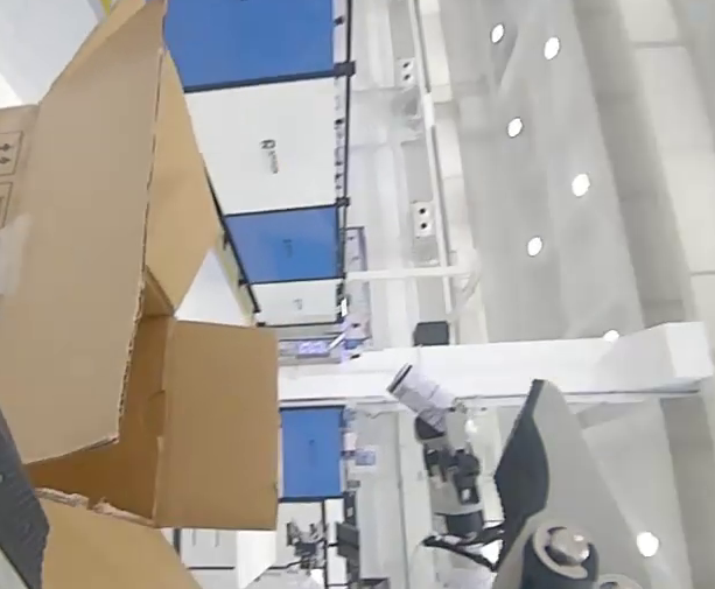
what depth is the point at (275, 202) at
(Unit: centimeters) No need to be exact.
~439 cm

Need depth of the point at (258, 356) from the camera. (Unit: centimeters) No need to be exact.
~50 cm

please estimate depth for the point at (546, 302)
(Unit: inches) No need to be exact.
~276 in

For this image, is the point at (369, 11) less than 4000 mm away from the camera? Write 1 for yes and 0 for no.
0

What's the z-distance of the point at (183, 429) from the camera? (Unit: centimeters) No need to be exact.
~46 cm

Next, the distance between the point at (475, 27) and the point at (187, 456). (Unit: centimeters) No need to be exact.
~781 cm

